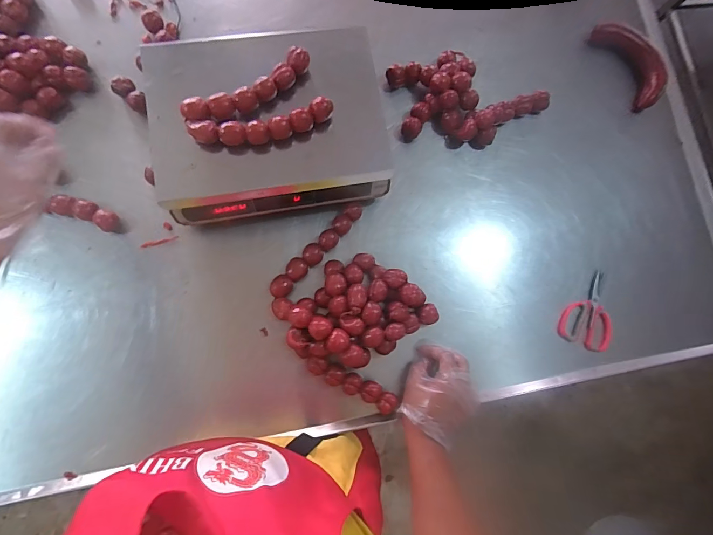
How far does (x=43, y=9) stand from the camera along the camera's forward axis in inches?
25.95

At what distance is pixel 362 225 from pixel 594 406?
126.3cm

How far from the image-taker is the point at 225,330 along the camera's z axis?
2.012ft

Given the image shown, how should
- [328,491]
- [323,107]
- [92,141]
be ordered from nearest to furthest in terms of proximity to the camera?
[328,491], [323,107], [92,141]

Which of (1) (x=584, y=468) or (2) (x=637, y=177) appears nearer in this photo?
(2) (x=637, y=177)

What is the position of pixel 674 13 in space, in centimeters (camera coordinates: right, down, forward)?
(132.4, -105.9, 155.5)

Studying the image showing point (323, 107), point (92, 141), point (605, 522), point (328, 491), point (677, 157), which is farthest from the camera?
point (605, 522)

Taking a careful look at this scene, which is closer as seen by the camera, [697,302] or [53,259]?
[53,259]

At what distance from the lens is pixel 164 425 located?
22.77 inches

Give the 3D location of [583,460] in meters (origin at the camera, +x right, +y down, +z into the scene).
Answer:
(0.809, 0.690, 1.332)

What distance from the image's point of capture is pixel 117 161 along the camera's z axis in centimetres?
63.0

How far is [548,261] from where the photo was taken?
26.48 inches

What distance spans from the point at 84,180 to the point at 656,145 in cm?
103.3

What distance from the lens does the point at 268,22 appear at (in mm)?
729

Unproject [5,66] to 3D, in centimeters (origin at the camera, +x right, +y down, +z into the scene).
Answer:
(-55.7, -31.9, 59.3)

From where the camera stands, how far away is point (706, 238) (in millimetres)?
702

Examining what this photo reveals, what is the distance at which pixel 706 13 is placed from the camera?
164.7cm

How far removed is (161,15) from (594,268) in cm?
90.8

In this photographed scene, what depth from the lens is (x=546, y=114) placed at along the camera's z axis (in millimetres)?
713

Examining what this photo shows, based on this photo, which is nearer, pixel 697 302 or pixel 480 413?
pixel 697 302

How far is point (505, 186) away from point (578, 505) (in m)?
1.281

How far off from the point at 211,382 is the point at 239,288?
156 millimetres

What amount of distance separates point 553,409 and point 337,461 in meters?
1.169
